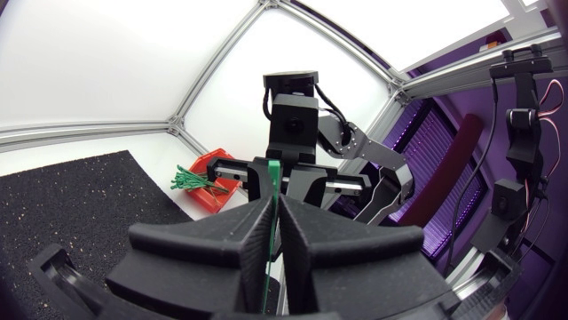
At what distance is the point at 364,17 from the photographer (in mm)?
529

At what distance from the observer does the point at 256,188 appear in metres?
0.171

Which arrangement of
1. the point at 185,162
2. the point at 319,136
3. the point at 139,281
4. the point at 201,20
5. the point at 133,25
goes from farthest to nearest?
the point at 185,162, the point at 201,20, the point at 133,25, the point at 319,136, the point at 139,281

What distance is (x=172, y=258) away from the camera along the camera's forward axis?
37mm

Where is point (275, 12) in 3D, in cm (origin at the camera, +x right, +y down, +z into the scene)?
(0.0, -59.2, 76.4)

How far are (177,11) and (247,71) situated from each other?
1.344 feet

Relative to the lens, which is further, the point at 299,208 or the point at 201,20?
the point at 201,20

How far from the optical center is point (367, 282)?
1.27 inches

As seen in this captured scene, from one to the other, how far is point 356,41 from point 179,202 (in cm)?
88.2

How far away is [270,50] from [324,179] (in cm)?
76.0

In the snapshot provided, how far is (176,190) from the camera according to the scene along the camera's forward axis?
1.773ft

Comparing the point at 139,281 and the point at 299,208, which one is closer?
the point at 139,281

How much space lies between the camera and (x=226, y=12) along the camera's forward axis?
25.36 inches

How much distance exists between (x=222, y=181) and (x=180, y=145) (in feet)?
0.842

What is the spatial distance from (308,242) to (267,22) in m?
0.924

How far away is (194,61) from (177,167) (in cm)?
46.3

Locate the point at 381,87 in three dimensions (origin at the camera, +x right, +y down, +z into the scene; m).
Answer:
(0.447, -0.244, 0.746)

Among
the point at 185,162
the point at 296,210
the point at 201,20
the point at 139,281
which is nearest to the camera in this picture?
the point at 139,281

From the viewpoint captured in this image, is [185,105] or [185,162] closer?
[185,162]

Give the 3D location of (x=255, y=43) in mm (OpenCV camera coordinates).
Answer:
(-89, -441, 791)

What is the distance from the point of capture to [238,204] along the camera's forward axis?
0.728 meters

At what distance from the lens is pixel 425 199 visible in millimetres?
1722

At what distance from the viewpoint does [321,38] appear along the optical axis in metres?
0.755
